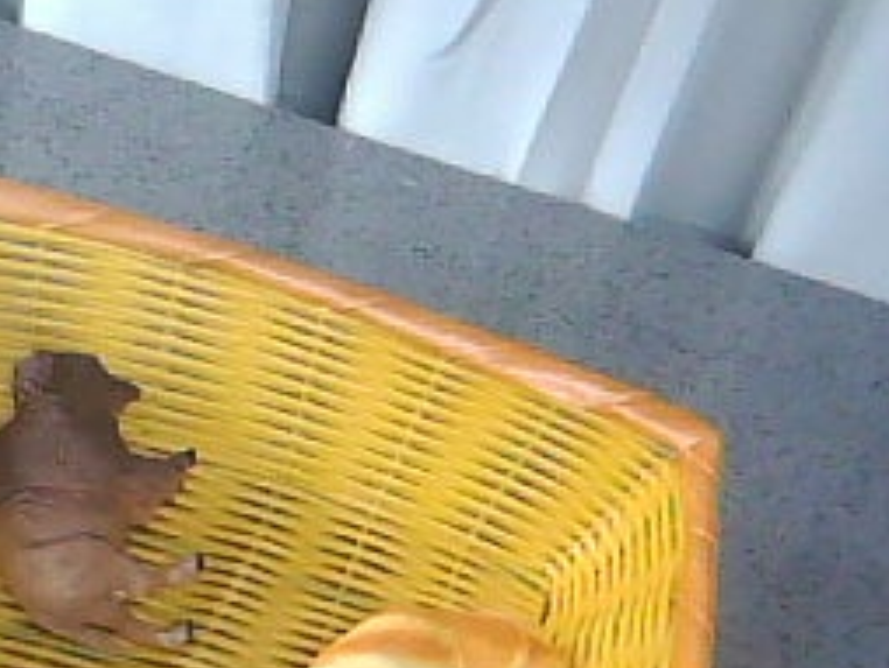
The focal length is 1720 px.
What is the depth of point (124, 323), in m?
0.54
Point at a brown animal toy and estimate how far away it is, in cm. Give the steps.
Pixel: (61, 491)
Edges: (89, 354), (89, 645)
Size in pixels = 645 - 354 = 291 px
True size: about 8.8 cm
Depth = focal length * true size / size in pixels = 1720 * 8.8 / 291 = 52.0 cm
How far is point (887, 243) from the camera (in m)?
0.72
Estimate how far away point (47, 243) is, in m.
0.53
